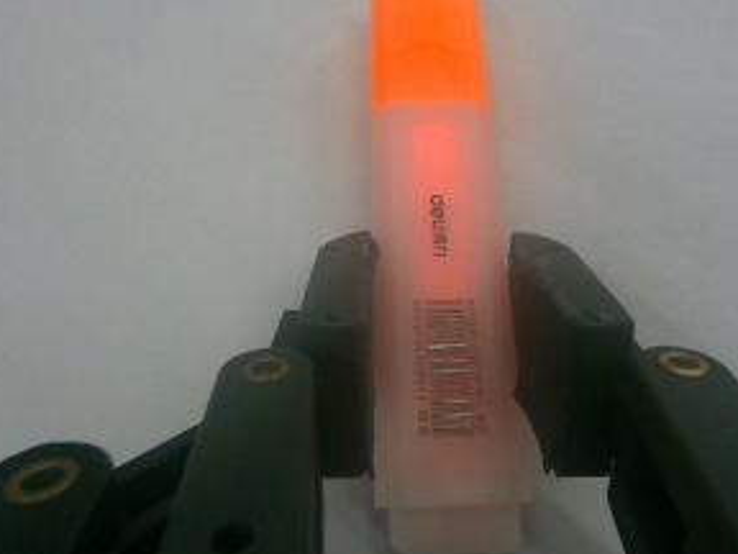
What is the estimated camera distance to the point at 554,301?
7.5 centimetres

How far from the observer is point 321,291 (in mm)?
81

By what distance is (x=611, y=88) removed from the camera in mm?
129

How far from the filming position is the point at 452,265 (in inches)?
3.47

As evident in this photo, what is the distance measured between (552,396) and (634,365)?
0.012m

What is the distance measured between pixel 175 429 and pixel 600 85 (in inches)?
4.72

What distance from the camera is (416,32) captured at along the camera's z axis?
0.105 meters

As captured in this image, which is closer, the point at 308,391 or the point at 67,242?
the point at 308,391

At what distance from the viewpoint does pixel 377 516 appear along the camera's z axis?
0.308 ft

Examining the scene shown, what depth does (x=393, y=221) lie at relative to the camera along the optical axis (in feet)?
0.303

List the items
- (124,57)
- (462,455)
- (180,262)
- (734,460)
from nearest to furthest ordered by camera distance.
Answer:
(734,460), (462,455), (180,262), (124,57)

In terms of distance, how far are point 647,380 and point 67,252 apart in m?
0.113

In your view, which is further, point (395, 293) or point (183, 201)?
point (183, 201)

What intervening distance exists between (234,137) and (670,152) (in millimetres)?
99

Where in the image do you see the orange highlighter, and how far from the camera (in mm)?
(431, 234), 90 mm

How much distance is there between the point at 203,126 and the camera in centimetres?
13.1

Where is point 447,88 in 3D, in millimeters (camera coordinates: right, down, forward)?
(14, -34, 100)

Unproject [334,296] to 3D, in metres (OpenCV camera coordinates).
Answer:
(-0.005, 0.003, 0.079)
